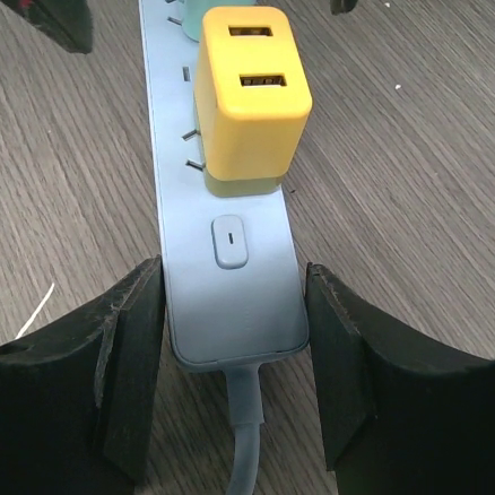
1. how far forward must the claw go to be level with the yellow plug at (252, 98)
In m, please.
0.013 meters
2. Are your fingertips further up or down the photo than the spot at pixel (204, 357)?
up
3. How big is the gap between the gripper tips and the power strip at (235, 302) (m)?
0.016 meters
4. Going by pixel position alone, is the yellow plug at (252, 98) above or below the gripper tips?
above
